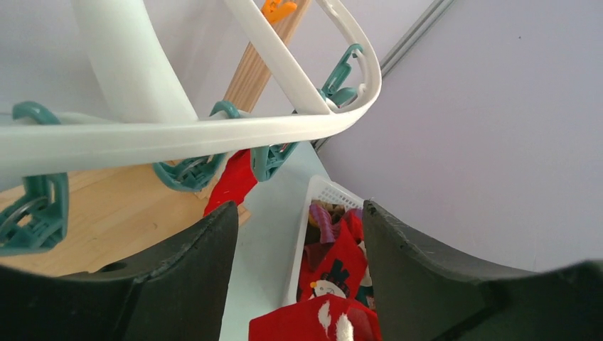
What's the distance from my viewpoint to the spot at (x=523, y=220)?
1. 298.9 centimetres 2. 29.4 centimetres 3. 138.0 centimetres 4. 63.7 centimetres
4. 63.7 centimetres
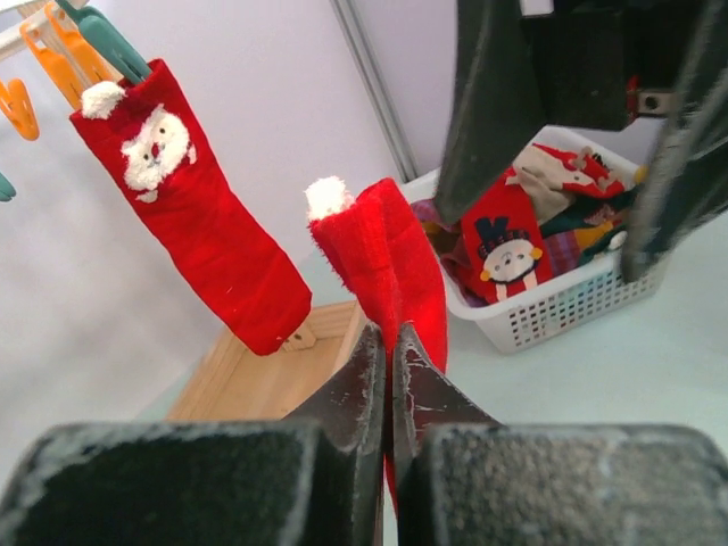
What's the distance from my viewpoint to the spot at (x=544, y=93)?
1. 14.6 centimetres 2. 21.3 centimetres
2. 21.3 centimetres
